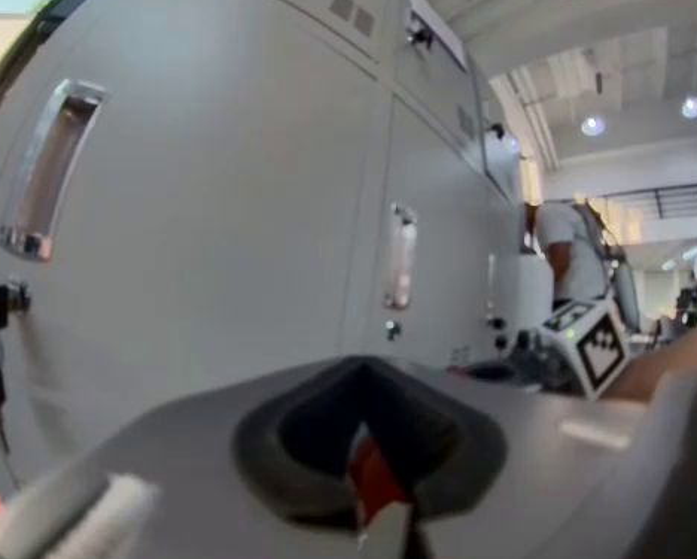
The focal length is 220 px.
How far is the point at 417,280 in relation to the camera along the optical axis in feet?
0.836

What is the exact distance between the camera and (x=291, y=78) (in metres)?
0.144

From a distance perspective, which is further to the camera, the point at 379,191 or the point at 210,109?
the point at 379,191

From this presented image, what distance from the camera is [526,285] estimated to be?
574 millimetres

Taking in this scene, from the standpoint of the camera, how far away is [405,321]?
24.5 cm

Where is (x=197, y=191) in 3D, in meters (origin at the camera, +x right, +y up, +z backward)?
(-0.096, 0.052, -0.119)

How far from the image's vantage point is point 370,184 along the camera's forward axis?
20.3cm

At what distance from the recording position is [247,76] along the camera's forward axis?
12.4 centimetres

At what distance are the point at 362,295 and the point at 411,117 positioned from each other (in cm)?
24.0

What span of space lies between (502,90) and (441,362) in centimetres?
518.5

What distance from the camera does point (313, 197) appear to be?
0.555 ft

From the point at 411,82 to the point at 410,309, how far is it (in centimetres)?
31.5

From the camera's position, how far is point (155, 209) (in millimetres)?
106

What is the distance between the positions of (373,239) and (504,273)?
17.06 inches

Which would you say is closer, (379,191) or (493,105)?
(379,191)

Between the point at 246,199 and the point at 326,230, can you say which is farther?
the point at 326,230

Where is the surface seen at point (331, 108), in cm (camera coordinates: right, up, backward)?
(-1.7, 15.6, -17.0)
